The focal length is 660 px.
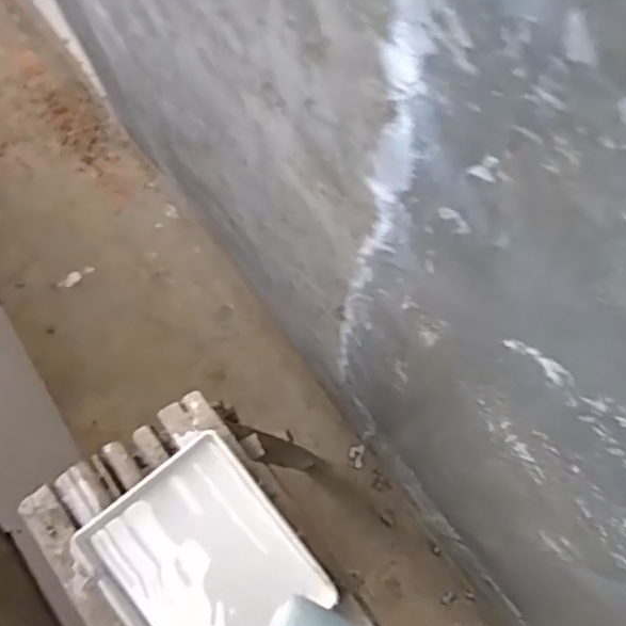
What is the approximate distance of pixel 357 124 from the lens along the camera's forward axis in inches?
22.18

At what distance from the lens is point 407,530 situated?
7.029 feet

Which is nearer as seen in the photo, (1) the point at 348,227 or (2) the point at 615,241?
(2) the point at 615,241

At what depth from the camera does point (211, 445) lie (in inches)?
43.41

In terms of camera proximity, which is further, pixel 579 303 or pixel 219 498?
pixel 219 498

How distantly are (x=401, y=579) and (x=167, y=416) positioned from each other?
1.28 m

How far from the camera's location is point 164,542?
108.2cm

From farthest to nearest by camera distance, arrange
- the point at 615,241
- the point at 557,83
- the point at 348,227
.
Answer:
the point at 348,227 > the point at 615,241 > the point at 557,83

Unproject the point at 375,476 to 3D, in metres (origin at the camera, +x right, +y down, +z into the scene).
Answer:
(0.213, 0.555, 2.200)

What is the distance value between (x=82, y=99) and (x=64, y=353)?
103.7 cm

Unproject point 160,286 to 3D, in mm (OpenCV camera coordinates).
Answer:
(-545, -91, 2402)

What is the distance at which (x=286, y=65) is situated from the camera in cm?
64.2

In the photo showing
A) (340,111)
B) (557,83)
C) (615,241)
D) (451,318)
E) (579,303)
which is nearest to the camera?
(557,83)

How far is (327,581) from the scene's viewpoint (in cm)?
104.3

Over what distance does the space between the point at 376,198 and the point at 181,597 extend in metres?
0.77

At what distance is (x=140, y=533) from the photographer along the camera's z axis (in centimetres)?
108.3

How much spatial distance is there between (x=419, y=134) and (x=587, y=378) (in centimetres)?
21.6

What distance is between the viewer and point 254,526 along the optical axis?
1083mm

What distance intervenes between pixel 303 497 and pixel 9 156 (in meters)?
1.66

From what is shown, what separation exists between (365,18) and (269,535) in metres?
0.85

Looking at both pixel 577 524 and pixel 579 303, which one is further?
pixel 577 524

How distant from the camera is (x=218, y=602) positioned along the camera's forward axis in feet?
3.48

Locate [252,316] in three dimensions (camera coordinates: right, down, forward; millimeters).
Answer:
(-213, 16, 2341)
